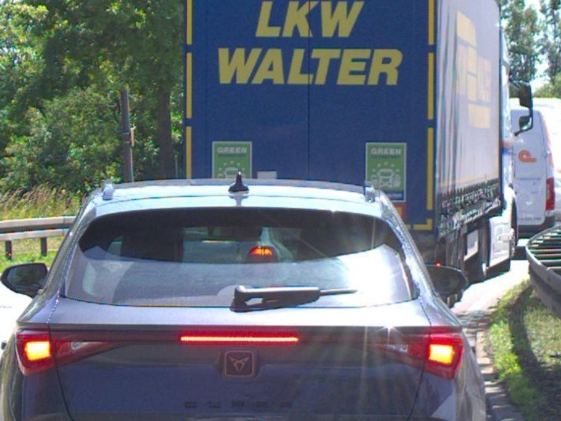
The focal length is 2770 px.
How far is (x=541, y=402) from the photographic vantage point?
16.6m

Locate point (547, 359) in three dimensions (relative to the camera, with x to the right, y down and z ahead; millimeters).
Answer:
(1931, 1070, 20254)

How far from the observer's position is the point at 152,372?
29.2 ft

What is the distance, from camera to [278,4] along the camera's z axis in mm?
27851

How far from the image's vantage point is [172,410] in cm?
885

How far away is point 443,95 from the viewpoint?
27.7 m

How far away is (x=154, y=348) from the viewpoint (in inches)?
350

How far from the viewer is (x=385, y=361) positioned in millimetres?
8888

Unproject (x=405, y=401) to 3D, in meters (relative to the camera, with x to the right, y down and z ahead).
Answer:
(0.40, 0.61, 8.92)

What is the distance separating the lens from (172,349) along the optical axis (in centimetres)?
889

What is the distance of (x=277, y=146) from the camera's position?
27.9 m
